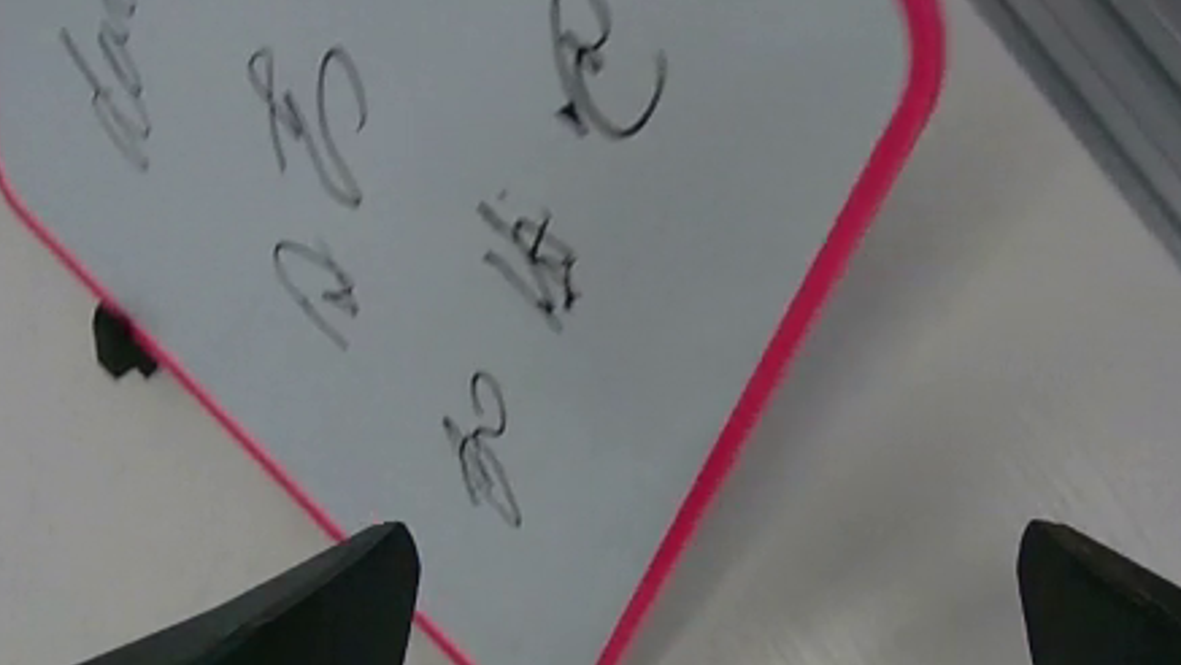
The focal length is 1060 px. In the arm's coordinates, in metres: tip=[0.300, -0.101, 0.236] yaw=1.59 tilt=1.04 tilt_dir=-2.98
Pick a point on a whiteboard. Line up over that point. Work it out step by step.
Whiteboard: pixel (468, 112)
Going straight down, the gripper lands at: (872, 570)
Offset right in the picture: about -0.083 m
Offset up in the picture: about 0.112 m
Picture right, in the arm's axes = (cos(yaw), sin(yaw)) = (cos(1.59), sin(1.59)) = (-0.019, 1.000)
Picture up, in the arm's axes = (-sin(yaw), cos(yaw)) = (-1.000, -0.019)
Move = offset right * picture right + offset up * picture up = -0.083 * (-0.019, 1.000) + 0.112 * (-1.000, -0.019) = (-0.110, -0.085) m
Target = tip + move = (0.300, -0.101) + (-0.110, -0.085) = (0.190, -0.186) m
Distance to move = sqrt((-0.110)^2 + (-0.085)^2) = 0.139 m
Already lined up (within 0.02 m)? 0.139 >= 0.02, so no
